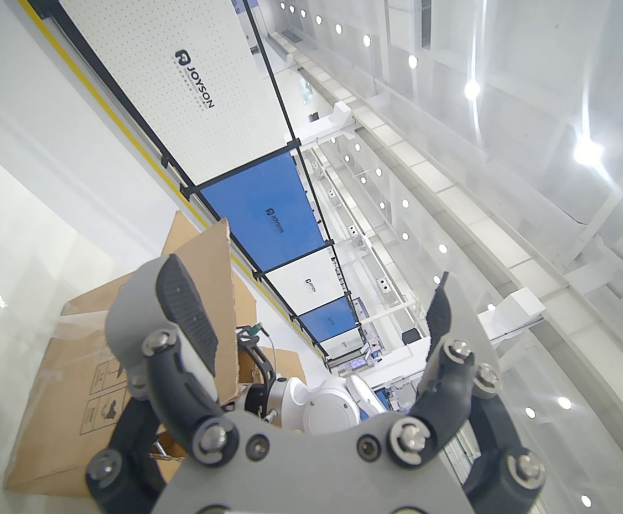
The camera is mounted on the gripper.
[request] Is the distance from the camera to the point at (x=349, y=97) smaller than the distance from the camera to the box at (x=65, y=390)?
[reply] No
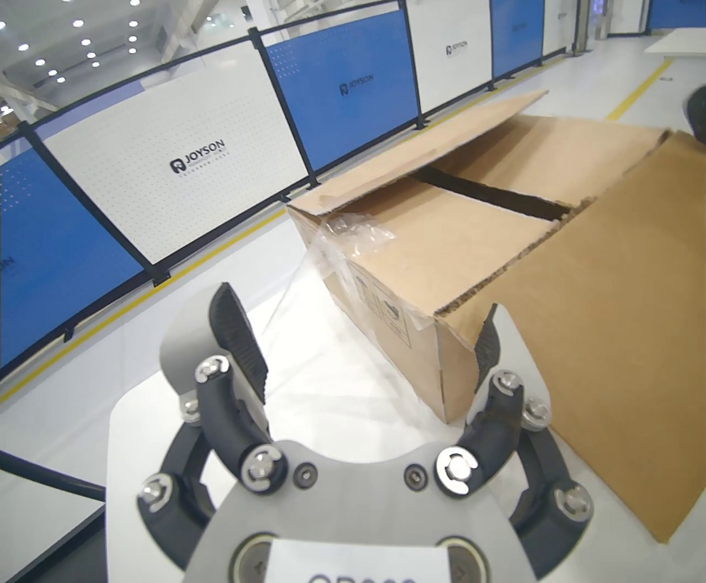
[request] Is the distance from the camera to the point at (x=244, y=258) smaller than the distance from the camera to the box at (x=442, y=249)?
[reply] No
